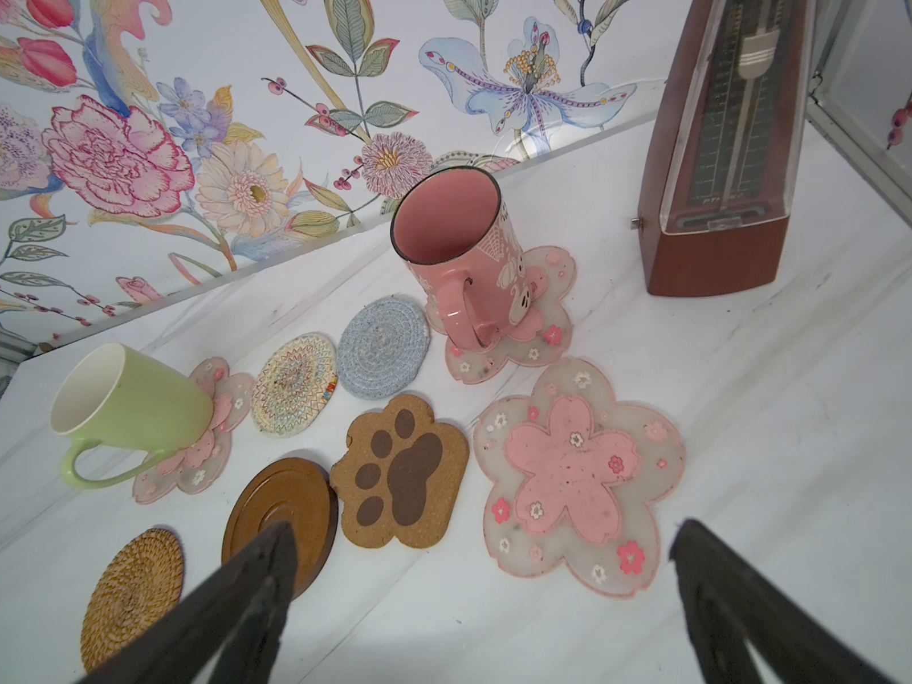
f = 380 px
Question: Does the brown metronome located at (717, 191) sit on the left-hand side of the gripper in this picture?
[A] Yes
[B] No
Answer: [B] No

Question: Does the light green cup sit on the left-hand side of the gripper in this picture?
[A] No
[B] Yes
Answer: [B] Yes

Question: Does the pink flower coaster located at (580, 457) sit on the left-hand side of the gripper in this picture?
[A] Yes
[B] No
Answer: [B] No

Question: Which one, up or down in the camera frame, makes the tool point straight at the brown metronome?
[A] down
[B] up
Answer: [B] up

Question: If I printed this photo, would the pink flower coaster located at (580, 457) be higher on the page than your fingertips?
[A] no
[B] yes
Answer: [B] yes

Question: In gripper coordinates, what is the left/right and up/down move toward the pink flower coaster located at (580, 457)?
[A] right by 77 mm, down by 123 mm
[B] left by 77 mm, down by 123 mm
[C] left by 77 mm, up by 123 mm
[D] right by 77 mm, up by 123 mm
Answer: [A] right by 77 mm, down by 123 mm

